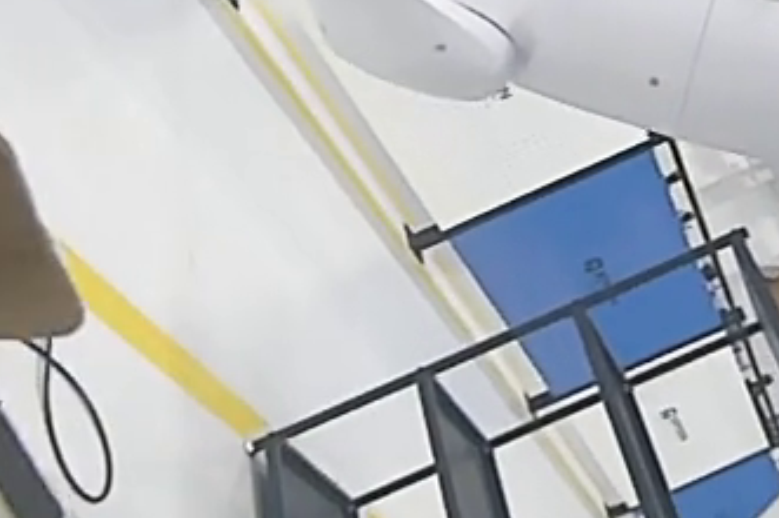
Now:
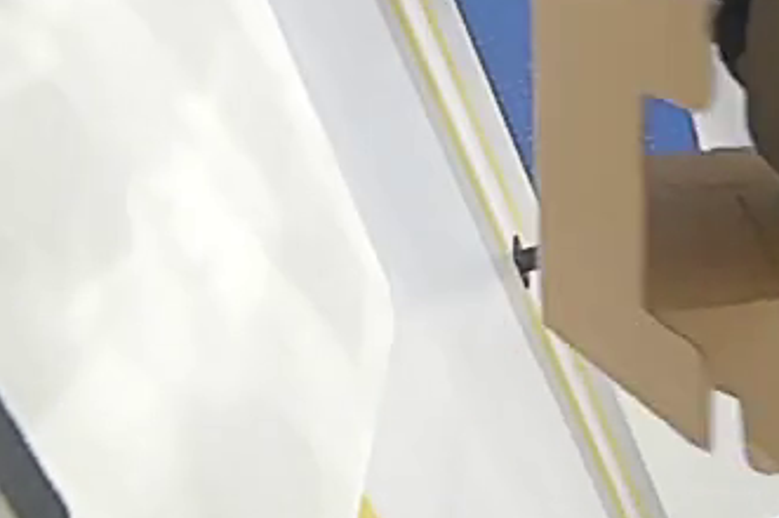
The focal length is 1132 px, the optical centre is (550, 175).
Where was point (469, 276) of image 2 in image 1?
[166, 9]
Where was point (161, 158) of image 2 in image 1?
out of view
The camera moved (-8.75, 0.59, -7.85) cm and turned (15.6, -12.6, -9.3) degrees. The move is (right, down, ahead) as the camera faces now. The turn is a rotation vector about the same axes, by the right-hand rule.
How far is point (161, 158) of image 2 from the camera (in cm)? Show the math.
In image 1: out of view, so can't triangulate
Estimated depth ≈ 50.1 cm
